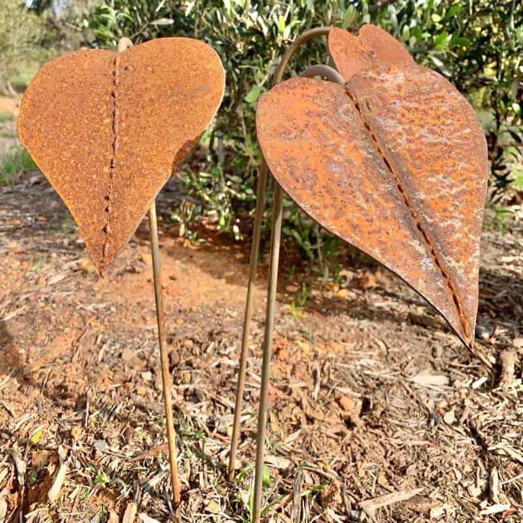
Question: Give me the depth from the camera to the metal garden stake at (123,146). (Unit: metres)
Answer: From the viewpoint of this photo, the metal garden stake at (123,146) is 0.865 meters away.

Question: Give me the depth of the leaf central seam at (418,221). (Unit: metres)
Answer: From the viewpoint of this photo, the leaf central seam at (418,221) is 0.789 meters away.

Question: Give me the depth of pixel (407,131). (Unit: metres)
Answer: From the viewpoint of this photo, pixel (407,131) is 0.849 meters away.

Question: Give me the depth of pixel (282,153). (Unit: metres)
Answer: From the viewpoint of this photo, pixel (282,153) is 0.799 meters away.

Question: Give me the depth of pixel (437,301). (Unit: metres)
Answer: From the viewpoint of this photo, pixel (437,301) is 0.752 meters away.

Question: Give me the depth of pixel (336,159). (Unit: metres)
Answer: From the viewpoint of this photo, pixel (336,159) is 0.808 meters away.

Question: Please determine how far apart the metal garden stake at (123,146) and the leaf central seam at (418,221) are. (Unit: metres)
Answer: The metal garden stake at (123,146) and the leaf central seam at (418,221) are 0.317 meters apart.

